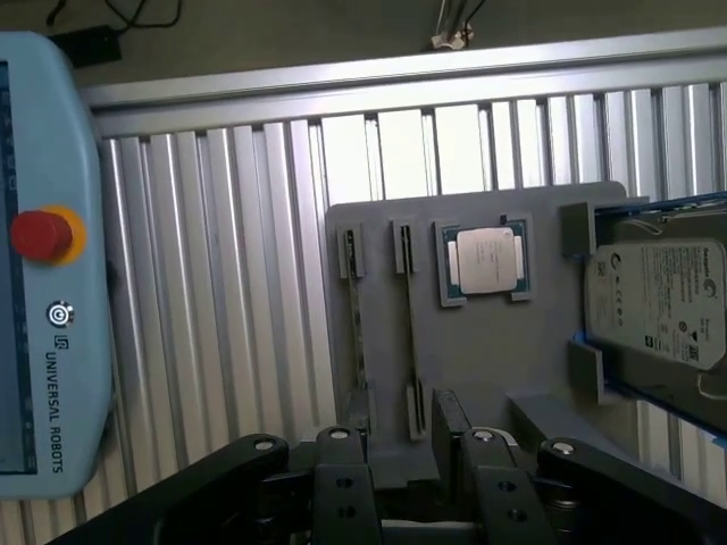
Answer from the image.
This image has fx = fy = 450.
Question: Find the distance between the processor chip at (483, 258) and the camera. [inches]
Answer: 11.5

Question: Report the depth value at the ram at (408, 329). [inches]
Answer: 12.2

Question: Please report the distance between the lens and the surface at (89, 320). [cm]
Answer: 27.9

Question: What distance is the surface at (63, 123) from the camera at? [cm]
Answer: 27.2

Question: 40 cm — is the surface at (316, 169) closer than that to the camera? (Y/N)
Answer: Y

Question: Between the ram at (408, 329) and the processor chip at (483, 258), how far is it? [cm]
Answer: 7.0

